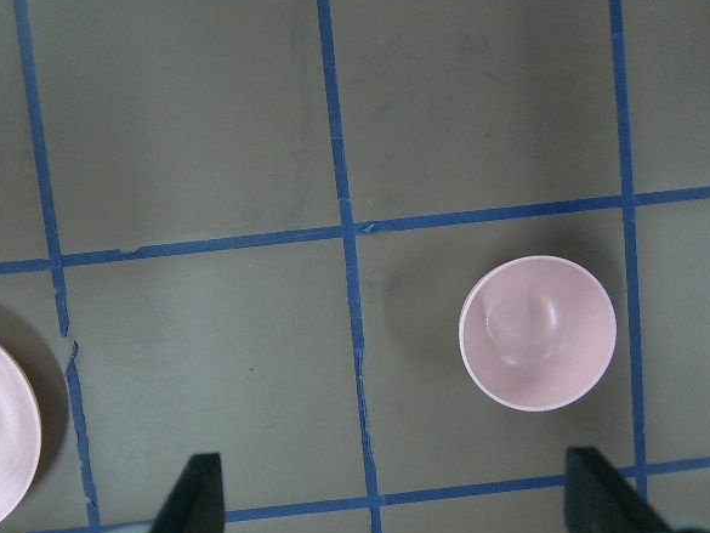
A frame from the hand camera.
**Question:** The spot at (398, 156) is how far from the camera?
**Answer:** 45.8 cm

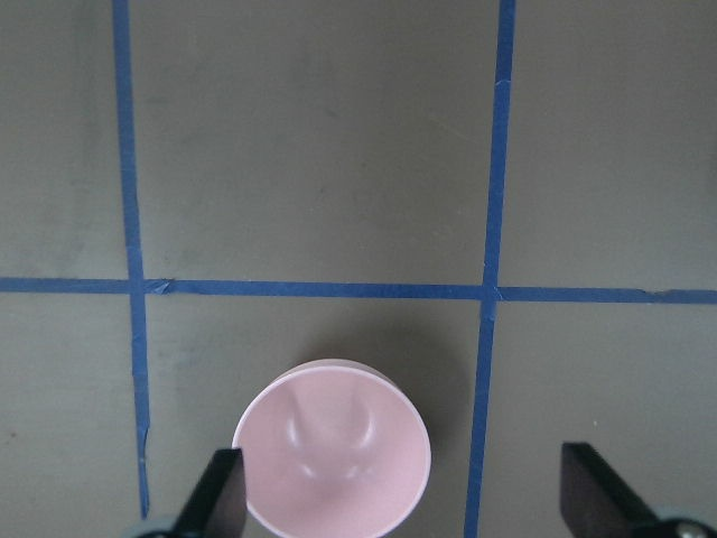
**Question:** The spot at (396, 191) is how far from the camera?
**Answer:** 33.2 cm

